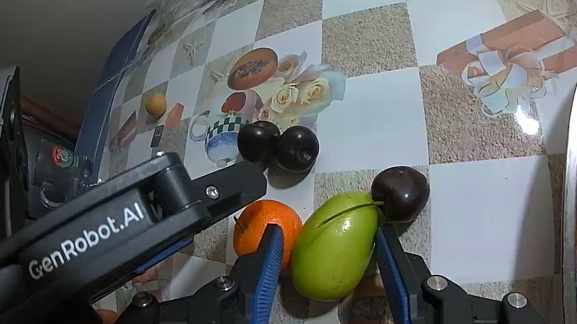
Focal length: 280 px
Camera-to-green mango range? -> Looking through the camera, the green mango is about 0.114 m away.
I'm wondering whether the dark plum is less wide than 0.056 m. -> Yes
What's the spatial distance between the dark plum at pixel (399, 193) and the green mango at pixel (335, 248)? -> The vector from the dark plum to the green mango has a length of 0.038 m.
